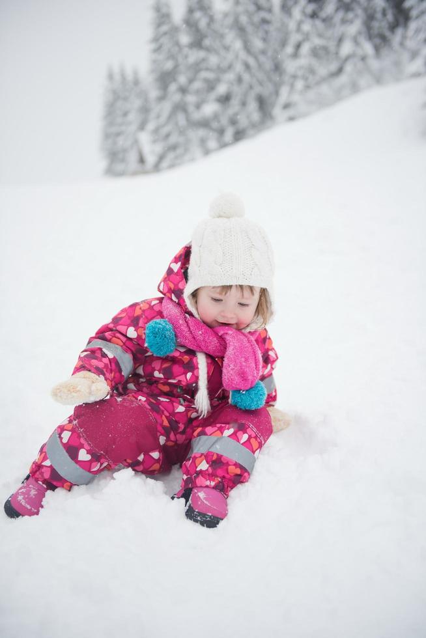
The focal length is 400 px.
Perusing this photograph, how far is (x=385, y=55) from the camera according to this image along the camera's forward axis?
19.5 meters

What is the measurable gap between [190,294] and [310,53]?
67.5 ft

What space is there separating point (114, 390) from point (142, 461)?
428 mm

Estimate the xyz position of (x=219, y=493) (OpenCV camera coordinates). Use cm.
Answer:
(3, 74, 168)

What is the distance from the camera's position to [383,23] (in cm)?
1927

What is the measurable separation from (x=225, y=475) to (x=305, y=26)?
21.5m

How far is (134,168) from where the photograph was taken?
2458 centimetres

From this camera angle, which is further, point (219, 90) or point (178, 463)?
point (219, 90)

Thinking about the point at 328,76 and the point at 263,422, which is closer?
the point at 263,422

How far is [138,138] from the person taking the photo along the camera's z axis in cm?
2258

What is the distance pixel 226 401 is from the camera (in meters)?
2.23

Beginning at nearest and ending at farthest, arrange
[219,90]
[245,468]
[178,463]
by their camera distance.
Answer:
[245,468] < [178,463] < [219,90]

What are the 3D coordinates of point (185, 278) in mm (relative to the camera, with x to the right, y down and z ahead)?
(-152, -220, 2178)

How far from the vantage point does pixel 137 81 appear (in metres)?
24.6

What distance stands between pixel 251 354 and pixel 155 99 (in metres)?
22.3

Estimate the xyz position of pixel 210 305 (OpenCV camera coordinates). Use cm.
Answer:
(-1, -7, 204)

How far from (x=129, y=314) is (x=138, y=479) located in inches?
33.3

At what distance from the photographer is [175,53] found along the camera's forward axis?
19266mm

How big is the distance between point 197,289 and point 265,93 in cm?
2162

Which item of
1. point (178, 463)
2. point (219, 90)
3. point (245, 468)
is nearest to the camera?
point (245, 468)

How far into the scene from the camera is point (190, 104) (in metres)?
19.8

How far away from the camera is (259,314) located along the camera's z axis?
2.19 m

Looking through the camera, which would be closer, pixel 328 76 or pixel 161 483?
pixel 161 483
